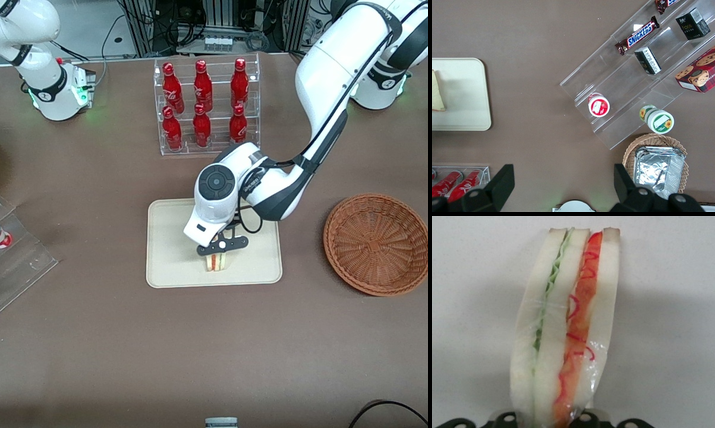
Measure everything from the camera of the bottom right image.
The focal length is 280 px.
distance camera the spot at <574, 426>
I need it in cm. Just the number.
11

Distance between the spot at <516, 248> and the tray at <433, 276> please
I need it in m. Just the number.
0.06

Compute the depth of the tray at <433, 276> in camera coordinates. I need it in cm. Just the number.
19

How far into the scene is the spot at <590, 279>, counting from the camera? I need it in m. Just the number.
0.14

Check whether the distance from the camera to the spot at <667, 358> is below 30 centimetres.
Yep

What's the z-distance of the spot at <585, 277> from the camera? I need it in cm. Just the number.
14

